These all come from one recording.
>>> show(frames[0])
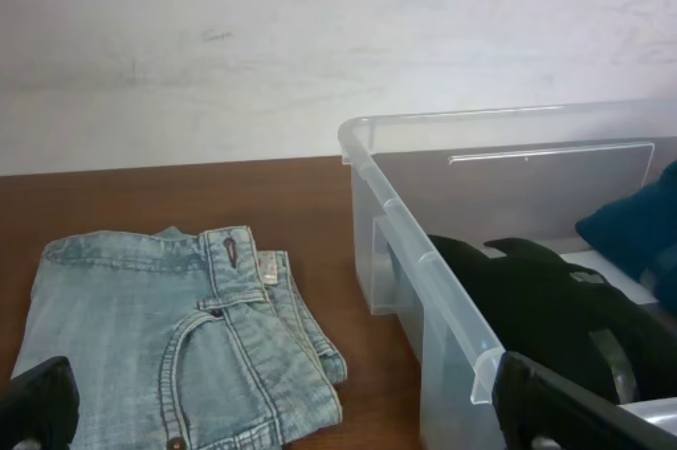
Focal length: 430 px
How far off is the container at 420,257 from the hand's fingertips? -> 11.5 centimetres
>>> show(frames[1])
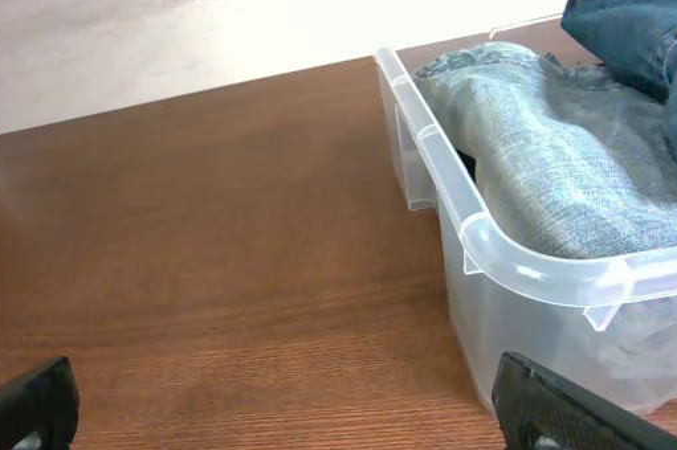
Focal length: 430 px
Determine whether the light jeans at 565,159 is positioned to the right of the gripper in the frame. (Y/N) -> Y
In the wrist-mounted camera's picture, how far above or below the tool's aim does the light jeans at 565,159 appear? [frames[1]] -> 1.4 centimetres up
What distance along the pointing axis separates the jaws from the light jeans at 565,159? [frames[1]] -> 11.7 centimetres
